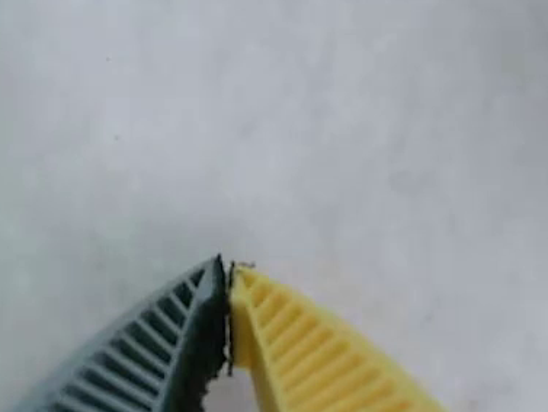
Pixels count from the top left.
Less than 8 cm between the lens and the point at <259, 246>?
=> No
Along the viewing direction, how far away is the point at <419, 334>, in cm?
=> Estimated at 14.3 cm.
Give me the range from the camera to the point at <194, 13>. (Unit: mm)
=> I'd say 153 mm.
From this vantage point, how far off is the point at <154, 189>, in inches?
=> Roughly 6.0 in.
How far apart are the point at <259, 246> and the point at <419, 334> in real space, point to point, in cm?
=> It comes to 3.9 cm.
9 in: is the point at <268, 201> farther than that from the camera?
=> No
